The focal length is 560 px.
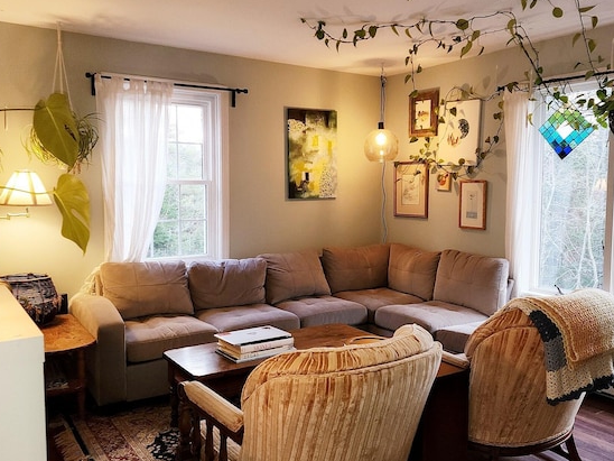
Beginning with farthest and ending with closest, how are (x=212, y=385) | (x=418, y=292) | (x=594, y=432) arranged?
1. (x=418, y=292)
2. (x=594, y=432)
3. (x=212, y=385)

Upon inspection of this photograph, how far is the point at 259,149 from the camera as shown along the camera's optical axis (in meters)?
4.85

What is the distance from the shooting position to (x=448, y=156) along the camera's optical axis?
15.9 feet

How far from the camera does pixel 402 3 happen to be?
10.7 ft

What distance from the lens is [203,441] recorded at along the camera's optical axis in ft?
7.11

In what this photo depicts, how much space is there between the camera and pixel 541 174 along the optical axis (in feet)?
13.9

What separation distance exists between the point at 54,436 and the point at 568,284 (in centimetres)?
353

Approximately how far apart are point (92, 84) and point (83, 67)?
5.0 inches

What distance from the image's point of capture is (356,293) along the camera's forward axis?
4876mm

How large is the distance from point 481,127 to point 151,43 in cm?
266

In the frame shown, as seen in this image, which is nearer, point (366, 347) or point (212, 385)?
point (366, 347)

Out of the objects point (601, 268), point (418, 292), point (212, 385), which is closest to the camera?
point (212, 385)

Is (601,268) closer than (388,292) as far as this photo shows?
Yes

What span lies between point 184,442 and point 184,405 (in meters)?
0.16

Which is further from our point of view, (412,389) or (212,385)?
(212,385)

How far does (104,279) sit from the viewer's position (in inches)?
155

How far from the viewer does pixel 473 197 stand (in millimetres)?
4654

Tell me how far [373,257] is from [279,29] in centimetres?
220

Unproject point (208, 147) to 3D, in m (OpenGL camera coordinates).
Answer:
(-0.80, 0.68, -4.67)

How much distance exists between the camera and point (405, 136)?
17.5 ft

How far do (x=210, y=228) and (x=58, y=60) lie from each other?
5.46 ft

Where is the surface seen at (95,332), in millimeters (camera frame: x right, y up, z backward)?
(-1250, -604, -3389)

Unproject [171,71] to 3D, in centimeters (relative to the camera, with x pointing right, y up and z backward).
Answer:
(-104, 123, -439)
